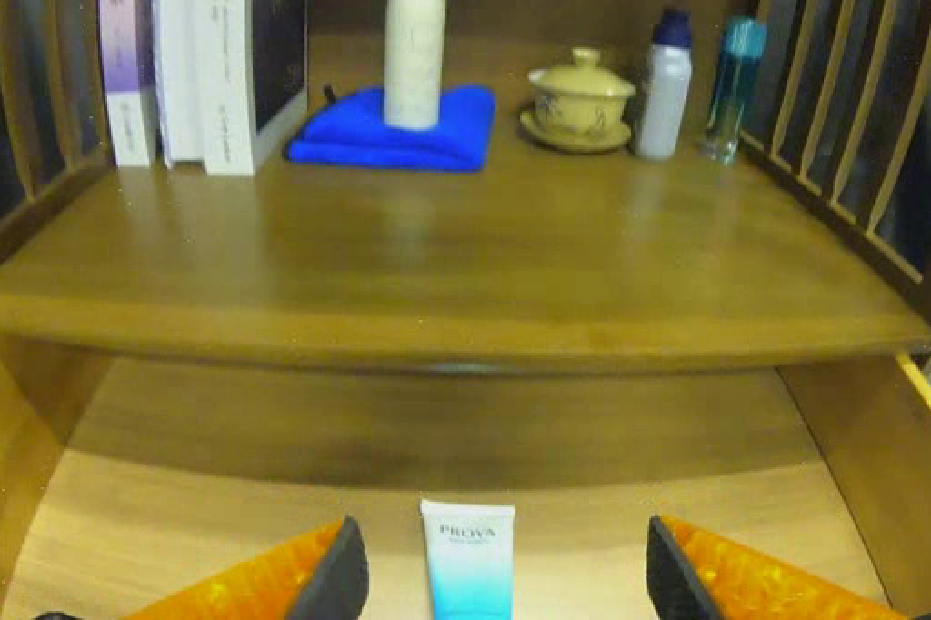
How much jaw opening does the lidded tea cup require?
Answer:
72 mm
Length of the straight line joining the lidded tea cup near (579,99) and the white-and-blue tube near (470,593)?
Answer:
369 mm
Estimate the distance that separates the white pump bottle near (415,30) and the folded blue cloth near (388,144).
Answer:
99 mm
